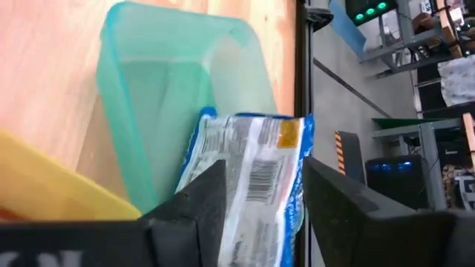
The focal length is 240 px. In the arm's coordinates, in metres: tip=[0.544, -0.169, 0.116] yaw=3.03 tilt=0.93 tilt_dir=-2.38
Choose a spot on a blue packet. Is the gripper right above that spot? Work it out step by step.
Blue packet: pixel (256, 178)
Going straight down, the gripper lands at: (155, 190)
Gap right in the image: about 0.041 m
Gap up in the image: about 0.006 m
Image right, in the arm's axes = (cos(yaw), sin(yaw)) = (cos(3.03), sin(3.03)) = (-0.994, 0.111)
Image up, in the arm's axes = (-sin(yaw), cos(yaw)) = (-0.111, -0.994)
Move = gap right * image right + gap up * image up = 0.041 * (-0.994, 0.111) + 0.006 * (-0.111, -0.994) = (-0.041, -0.001) m
Target = tip + move = (0.544, -0.169) + (-0.041, -0.001) = (0.503, -0.170) m
Length of the move = sqrt((-0.041)^2 + (-0.001)^2) = 0.041 m
Lined up (within 0.02 m)? 0.041 >= 0.02, so no
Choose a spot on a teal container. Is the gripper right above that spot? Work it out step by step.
Teal container: pixel (159, 111)
Going straight down, the gripper lands at: (155, 190)
Gap right in the image: about -0.004 m
Gap up in the image: about 0.066 m
Image right, in the arm's axes = (cos(yaw), sin(yaw)) = (cos(3.03), sin(3.03)) = (-0.994, 0.111)
Image up, in the arm's axes = (-sin(yaw), cos(yaw)) = (-0.111, -0.994)
Move = gap right * image right + gap up * image up = -0.004 * (-0.994, 0.111) + 0.066 * (-0.111, -0.994) = (-0.003, -0.066) m
Target = tip + move = (0.544, -0.169) + (-0.003, -0.066) = (0.541, -0.235) m
Length of the move = sqrt((-0.003)^2 + (-0.066)^2) = 0.066 m
Lined up (within 0.02 m)? 0.066 >= 0.02, so no
